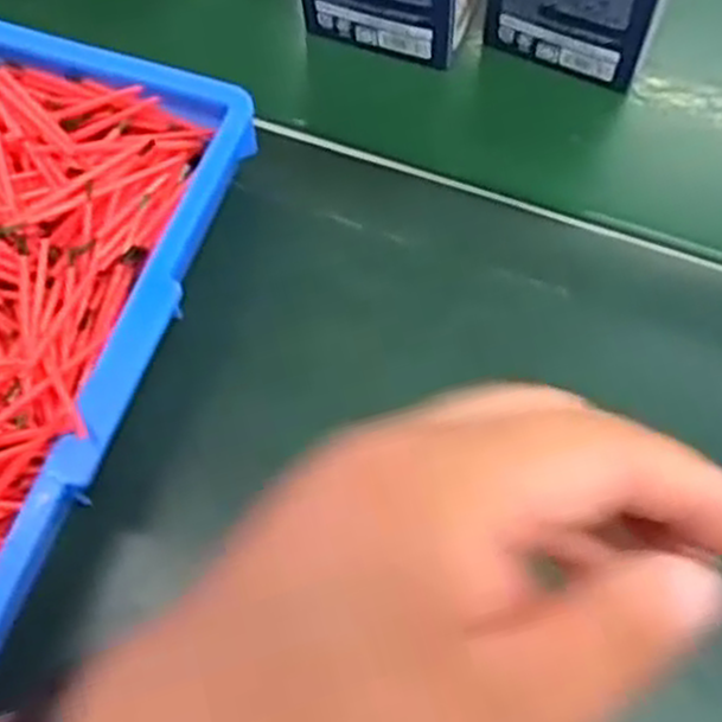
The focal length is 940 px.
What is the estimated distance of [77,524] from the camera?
1.276ft

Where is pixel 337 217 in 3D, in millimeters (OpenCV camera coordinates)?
(-11, -70, 446)

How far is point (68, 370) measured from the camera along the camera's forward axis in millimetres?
399

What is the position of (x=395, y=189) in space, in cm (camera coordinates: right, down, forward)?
(1.7, -8.4, 44.9)

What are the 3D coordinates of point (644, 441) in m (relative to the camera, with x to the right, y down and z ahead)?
(0.060, 0.017, 0.202)

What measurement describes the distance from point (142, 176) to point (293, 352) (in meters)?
0.106

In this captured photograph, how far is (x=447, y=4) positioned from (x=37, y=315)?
236 mm

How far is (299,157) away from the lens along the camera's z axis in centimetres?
46.6

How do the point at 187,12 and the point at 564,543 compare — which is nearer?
the point at 564,543

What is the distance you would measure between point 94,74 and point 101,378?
153 millimetres

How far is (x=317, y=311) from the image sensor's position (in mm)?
425

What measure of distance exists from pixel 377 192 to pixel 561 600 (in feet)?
0.965

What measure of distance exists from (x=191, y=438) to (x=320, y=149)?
159 mm

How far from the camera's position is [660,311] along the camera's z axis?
0.418 m

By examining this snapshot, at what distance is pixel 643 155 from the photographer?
0.467 metres

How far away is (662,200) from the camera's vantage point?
46.4 cm

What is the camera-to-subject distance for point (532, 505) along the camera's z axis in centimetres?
19.1

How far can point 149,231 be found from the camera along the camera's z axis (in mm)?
410

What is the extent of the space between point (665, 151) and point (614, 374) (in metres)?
0.127
